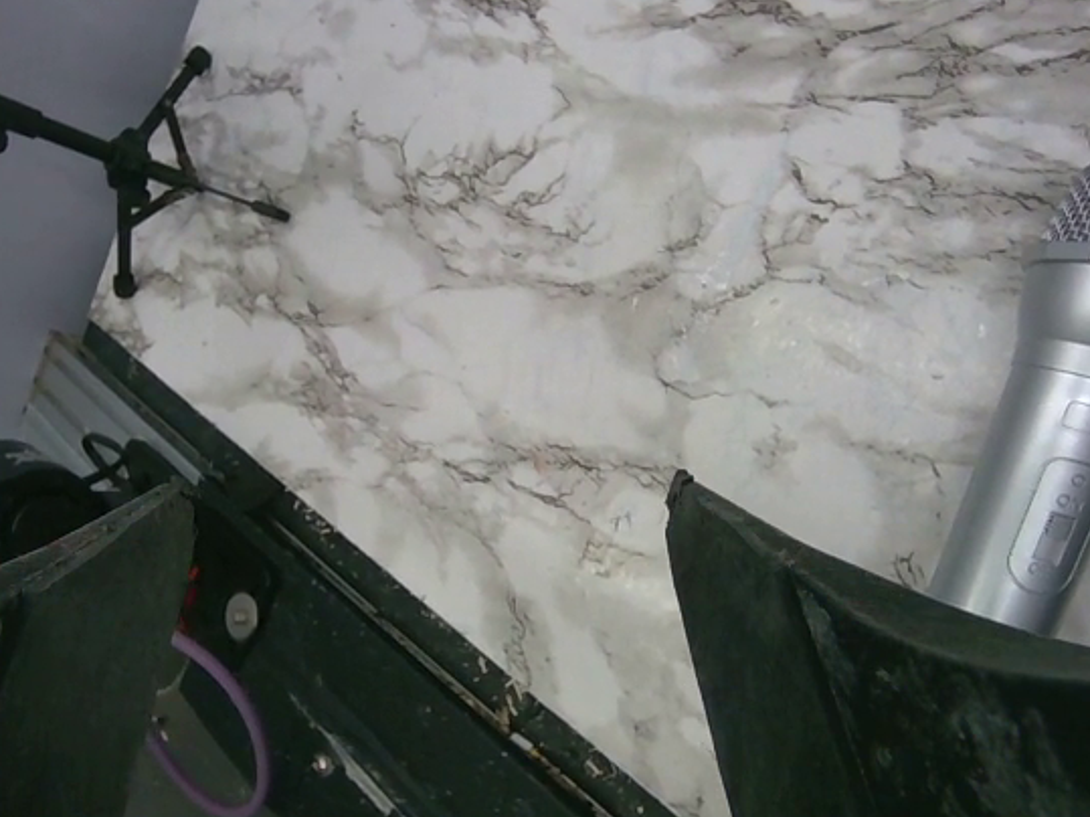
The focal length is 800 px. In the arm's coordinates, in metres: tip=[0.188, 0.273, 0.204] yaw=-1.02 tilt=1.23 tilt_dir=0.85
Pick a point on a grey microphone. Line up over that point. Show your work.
Grey microphone: at (1024, 540)
Going straight down, the gripper lands at: (770, 549)
Error right in the image ≈ 0.081 m
Error up in the image ≈ -0.004 m
Image right, in the arm's axes = (cos(yaw), sin(yaw)) = (cos(-1.02), sin(-1.02)) = (0.523, -0.852)
Image up, in the arm's axes = (-sin(yaw), cos(yaw)) = (0.852, 0.523)
Move = error right × image right + error up × image up = 0.081 × (0.523, -0.852) + (-0.004) × (0.852, 0.523) = (0.039, -0.071) m
New position = tip + move = (0.188, 0.273) + (0.039, -0.071) = (0.227, 0.202) m
Length of the move = √(0.039² + (-0.071)²) = 0.081 m
Already lined up (within 0.02 m)? 0.081 ≥ 0.02, so no
